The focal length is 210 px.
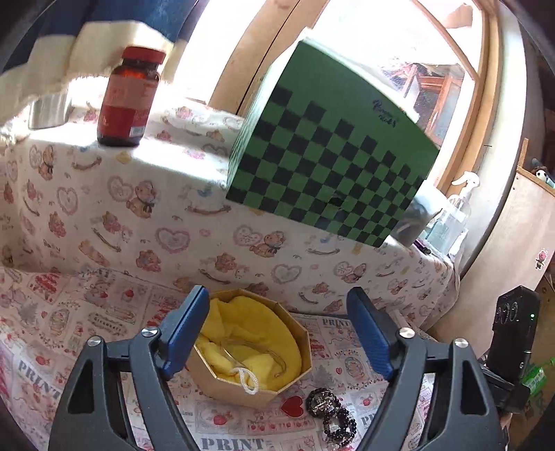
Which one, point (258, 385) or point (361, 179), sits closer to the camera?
point (258, 385)

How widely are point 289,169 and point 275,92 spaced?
0.188 feet

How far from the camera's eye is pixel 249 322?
215 mm

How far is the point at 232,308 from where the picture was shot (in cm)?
21.4

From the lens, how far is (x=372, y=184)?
0.563 ft

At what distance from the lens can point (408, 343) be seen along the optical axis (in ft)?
0.200

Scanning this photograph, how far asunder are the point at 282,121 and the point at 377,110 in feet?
0.255

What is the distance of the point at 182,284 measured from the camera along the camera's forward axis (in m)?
0.225

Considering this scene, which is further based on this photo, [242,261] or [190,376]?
[242,261]

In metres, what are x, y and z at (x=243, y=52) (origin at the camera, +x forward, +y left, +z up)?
(0.229, 0.048, 0.265)

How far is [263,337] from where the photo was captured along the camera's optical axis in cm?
21.0

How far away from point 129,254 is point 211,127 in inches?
7.16

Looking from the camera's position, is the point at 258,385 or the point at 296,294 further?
the point at 296,294

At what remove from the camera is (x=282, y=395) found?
0.168 m

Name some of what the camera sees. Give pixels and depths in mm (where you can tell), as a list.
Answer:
- pump bottle (451, 215): 350 mm
- medicine bottle (130, 97): 130 mm
- window (433, 86)
- checked gift box (329, 152): 149 mm

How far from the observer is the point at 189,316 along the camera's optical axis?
8.0 centimetres

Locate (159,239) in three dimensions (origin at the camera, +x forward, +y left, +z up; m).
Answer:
(0.189, 0.116, -0.007)

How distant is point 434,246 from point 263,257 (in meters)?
0.403
